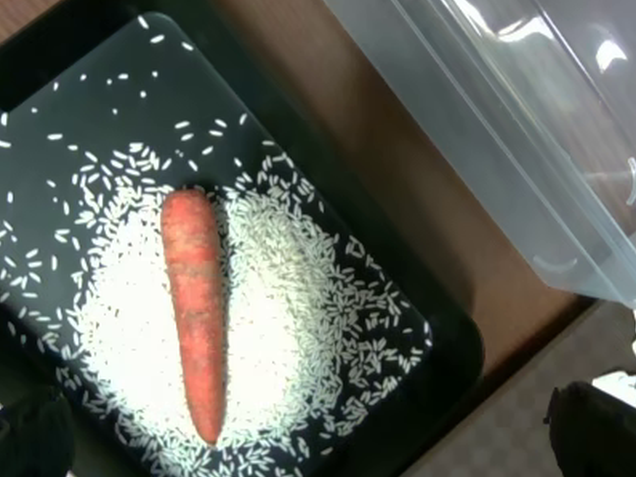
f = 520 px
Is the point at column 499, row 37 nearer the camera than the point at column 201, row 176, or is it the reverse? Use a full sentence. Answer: Between the point at column 499, row 37 and the point at column 201, row 176, the one closer to the camera is the point at column 201, row 176.
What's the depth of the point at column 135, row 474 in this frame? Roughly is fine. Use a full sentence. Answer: From where the picture was taken, the point at column 135, row 474 is about 27 cm away.
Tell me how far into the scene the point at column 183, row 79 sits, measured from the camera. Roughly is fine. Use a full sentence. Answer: Seen from the camera, the point at column 183, row 79 lies at a depth of 27 cm.
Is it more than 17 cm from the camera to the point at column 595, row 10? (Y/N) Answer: Y
